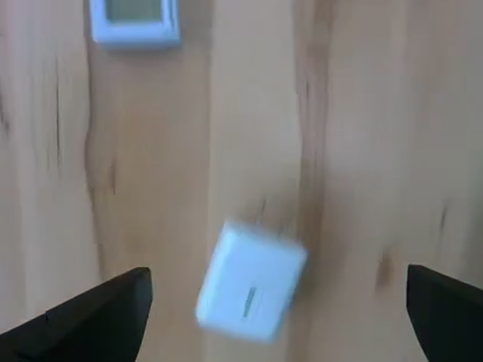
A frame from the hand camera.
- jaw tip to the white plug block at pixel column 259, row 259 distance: 2.0 inches.
